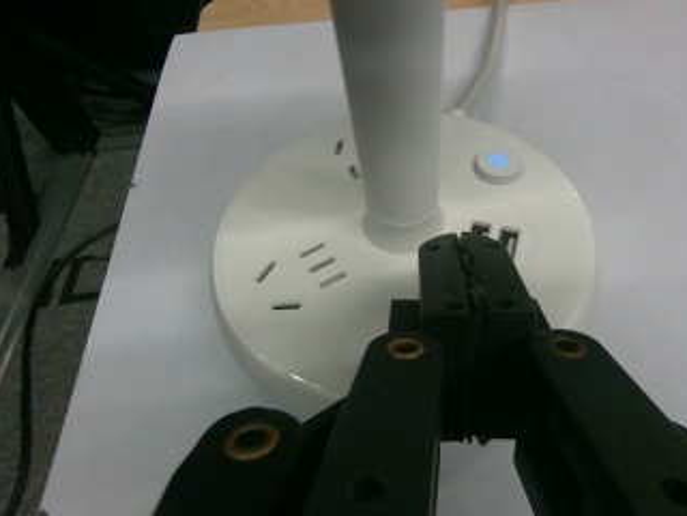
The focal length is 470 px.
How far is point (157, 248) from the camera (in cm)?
17.9
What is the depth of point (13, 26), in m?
0.969
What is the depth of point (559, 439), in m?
0.062
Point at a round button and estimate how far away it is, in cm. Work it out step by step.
Location: (499, 162)
Endpoints: (475, 165), (522, 165)
Apparent span = 522 − 475 = 47 px
Actual span ≈ 1.6 cm
Depth = focal length × actual span ÷ apparent span = 470 × 1.6 ÷ 47 = 16.0 cm
